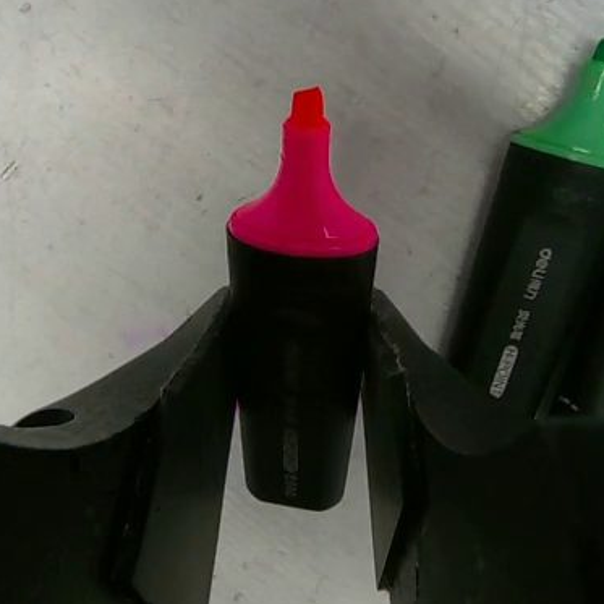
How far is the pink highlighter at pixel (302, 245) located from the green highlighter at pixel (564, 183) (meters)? Best guess: 0.060 meters.
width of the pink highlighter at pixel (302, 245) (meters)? 0.029 meters, roughly.
